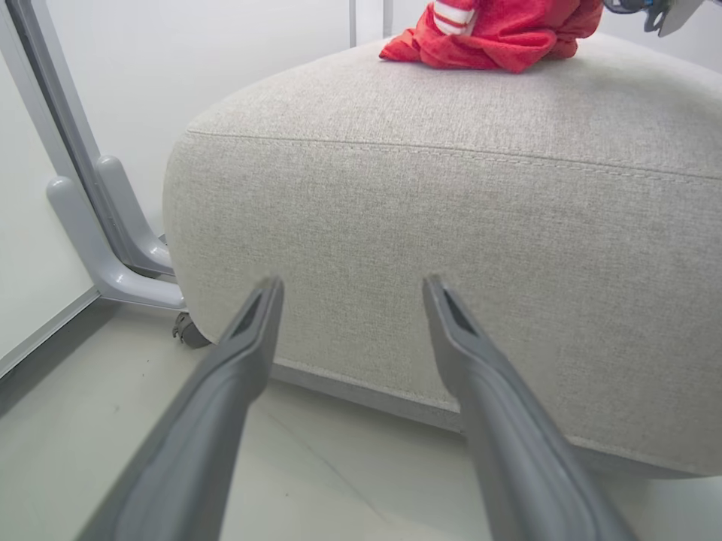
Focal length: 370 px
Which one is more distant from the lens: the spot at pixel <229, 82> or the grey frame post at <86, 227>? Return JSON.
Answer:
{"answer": "spot at pixel <229, 82>"}
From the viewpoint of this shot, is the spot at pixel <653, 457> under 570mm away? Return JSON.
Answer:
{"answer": true}
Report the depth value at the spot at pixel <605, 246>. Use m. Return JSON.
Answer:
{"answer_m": 0.206}
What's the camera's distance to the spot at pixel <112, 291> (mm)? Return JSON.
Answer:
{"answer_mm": 544}
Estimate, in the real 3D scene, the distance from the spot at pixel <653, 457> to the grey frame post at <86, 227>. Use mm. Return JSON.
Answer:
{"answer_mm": 682}
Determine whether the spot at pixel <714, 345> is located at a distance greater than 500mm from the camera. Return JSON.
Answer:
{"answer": false}
